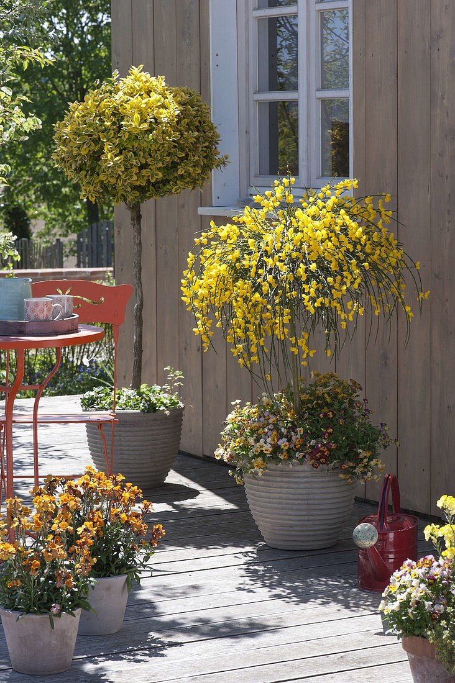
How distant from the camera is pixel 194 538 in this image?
7024mm

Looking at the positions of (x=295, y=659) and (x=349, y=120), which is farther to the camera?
(x=349, y=120)

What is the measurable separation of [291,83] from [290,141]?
0.29 m

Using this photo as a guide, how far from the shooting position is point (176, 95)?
26.3 feet

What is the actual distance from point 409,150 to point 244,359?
49.1 inches

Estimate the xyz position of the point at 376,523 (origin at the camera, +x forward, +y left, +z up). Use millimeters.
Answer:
(5817, -516, -632)

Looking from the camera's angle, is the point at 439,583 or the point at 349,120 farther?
the point at 349,120

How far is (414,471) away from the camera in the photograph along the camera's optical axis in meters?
7.15

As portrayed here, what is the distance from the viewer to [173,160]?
7790 millimetres

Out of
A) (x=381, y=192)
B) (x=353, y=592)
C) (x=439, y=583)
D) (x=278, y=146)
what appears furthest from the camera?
(x=278, y=146)

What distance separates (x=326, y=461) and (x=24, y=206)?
24796 millimetres

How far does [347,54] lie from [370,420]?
171 cm

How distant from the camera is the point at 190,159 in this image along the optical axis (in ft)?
25.7

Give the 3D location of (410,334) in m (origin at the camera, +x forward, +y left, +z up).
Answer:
(7.13, -0.78, 0.03)

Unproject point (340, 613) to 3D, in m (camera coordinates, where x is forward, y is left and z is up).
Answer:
(5.55, -0.38, -0.90)

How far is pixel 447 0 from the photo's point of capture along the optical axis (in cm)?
664

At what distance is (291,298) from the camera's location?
6236mm

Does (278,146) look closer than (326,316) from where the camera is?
No

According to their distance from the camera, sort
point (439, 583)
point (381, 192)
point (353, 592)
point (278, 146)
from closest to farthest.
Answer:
point (439, 583), point (353, 592), point (381, 192), point (278, 146)

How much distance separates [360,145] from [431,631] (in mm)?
3602

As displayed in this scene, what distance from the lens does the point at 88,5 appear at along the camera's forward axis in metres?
27.7

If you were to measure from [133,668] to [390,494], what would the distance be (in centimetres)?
285

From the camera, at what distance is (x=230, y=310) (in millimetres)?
7095
